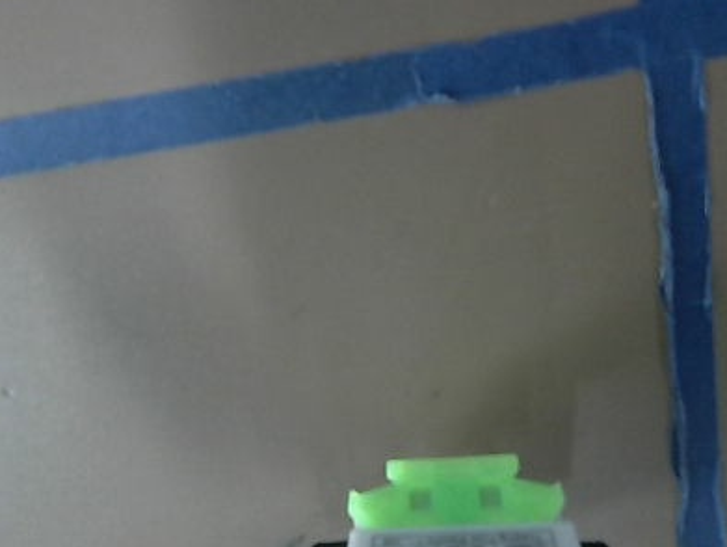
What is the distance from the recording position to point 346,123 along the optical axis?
149mm

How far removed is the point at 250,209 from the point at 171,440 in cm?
5.1

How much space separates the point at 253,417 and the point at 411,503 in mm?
38

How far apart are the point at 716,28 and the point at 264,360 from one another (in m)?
0.099

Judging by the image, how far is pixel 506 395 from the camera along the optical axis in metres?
0.166

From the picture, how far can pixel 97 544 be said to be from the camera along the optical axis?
18.2 cm

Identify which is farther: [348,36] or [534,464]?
[534,464]

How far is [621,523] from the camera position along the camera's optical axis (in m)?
0.175

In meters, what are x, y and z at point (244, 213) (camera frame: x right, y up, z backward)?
(-0.021, 0.011, -0.155)

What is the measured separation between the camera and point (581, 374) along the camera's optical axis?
16.4 centimetres

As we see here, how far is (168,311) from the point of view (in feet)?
0.534

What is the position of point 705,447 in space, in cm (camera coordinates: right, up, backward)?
(6.8, -3.4, -16.8)

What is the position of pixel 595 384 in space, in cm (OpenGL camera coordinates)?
(4.5, -2.1, -16.4)

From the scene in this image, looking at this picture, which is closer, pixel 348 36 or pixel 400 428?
pixel 348 36

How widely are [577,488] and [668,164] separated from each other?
0.068 metres

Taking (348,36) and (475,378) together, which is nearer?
(348,36)

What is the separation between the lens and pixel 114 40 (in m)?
0.146

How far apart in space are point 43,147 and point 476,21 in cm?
7.8

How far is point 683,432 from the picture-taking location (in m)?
0.167

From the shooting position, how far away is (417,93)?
14.7 cm

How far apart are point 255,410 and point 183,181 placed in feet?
0.155
